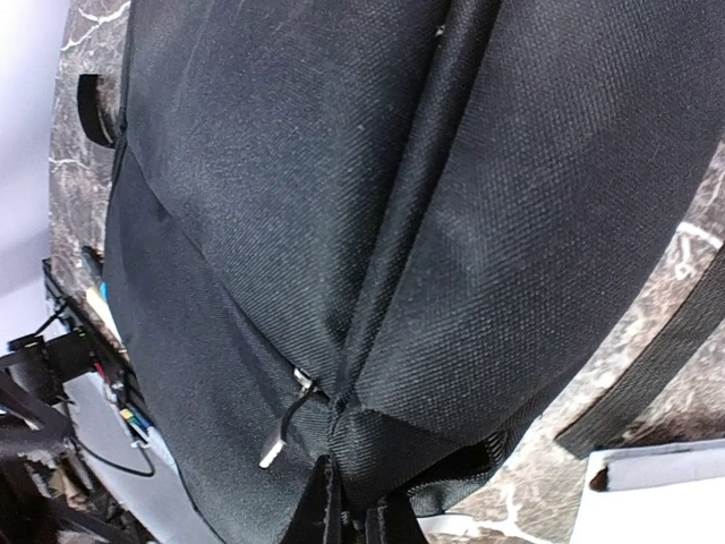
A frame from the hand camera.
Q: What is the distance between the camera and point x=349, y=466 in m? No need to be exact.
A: Roughly 0.08 metres
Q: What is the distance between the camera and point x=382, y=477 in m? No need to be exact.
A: Roughly 0.07 metres
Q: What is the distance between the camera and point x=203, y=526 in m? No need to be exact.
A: Roughly 0.45 metres
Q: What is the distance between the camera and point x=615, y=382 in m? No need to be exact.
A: Roughly 0.17 metres
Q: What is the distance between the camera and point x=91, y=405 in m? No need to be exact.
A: Roughly 0.55 metres
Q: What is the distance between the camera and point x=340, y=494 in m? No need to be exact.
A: Roughly 0.08 metres
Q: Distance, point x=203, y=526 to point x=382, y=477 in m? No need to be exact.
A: Roughly 0.54 metres
